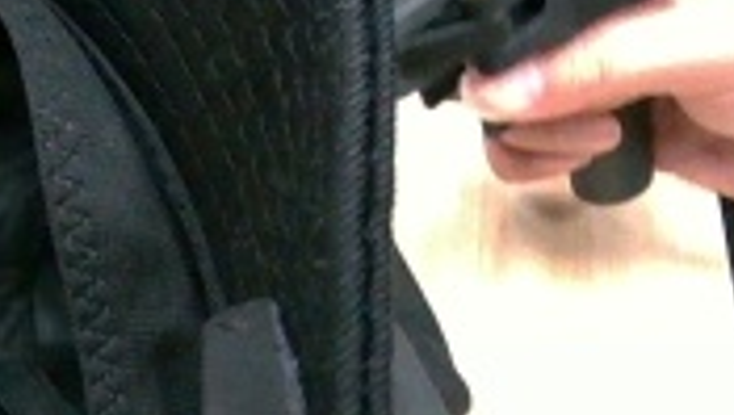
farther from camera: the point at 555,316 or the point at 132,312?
The point at 555,316.
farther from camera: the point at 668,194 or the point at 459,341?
The point at 668,194.
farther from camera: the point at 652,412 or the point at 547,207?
The point at 547,207.
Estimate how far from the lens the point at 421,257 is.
30.5 cm.
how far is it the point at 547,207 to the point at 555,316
4.8 cm.
